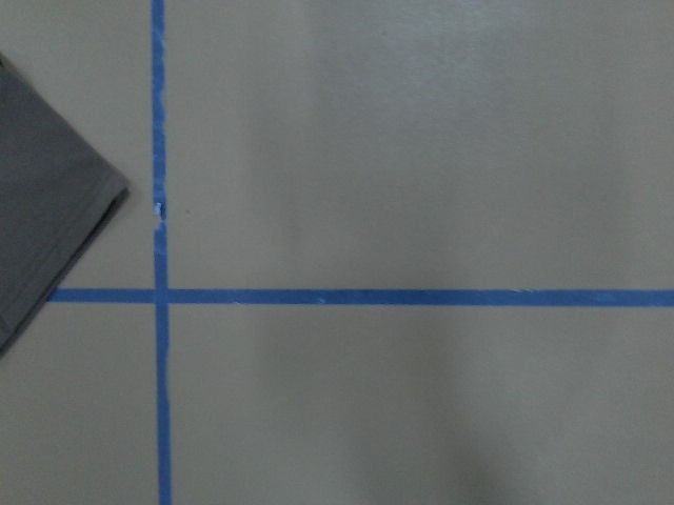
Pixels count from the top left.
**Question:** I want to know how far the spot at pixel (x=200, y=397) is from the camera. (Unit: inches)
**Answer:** 12.6 inches.

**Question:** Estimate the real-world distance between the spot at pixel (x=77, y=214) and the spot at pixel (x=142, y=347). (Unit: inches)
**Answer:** 4.0 inches.

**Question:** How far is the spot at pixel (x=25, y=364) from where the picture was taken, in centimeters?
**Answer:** 34.4 centimeters.

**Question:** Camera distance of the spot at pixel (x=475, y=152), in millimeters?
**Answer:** 291 millimeters.

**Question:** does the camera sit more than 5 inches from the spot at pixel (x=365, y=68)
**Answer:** Yes.

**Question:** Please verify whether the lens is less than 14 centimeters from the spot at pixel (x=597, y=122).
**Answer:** No.

